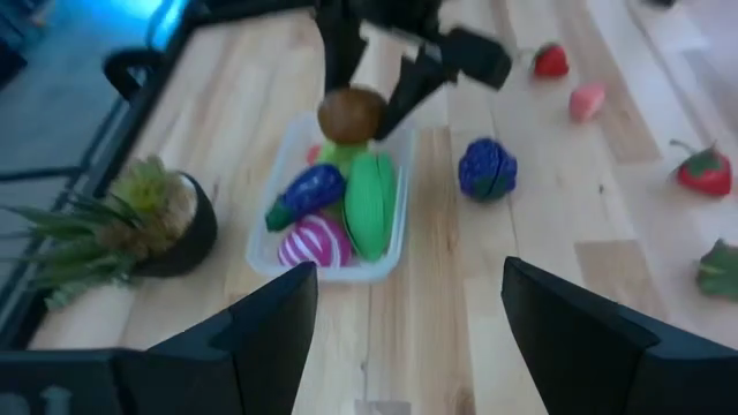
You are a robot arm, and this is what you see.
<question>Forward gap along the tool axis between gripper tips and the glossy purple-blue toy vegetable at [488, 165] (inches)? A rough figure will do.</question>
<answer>8</answer>
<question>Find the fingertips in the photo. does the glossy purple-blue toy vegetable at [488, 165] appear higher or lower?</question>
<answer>Higher</answer>
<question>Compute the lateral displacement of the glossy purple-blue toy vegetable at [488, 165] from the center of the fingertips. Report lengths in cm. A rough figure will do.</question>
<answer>right by 8</answer>
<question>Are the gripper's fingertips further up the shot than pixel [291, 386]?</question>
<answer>Yes</answer>
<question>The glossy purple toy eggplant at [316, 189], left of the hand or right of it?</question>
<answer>left</answer>
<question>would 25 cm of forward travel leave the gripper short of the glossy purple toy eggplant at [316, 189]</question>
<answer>No</answer>
